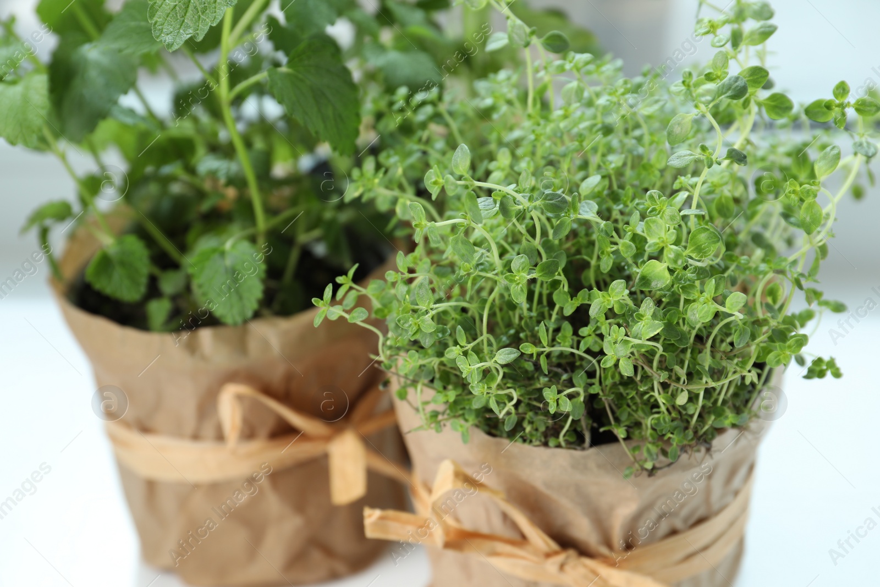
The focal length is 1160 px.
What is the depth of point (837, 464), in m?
0.479
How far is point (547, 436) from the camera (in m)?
0.359
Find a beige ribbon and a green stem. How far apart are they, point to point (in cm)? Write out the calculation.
Beige ribbon: pixel (259, 451), depth ≈ 43.1 cm
Green stem: pixel (235, 132), depth ≈ 40.6 cm
Offset in the image plane ≈ 11.5 cm
Depth offset = 43.1 − 40.6 = 2.5 cm
Total distance = √(offset in the image plane² + depth offset²) = √(11.5² + 2.5²) = 11.8 cm
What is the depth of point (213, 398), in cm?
42.9
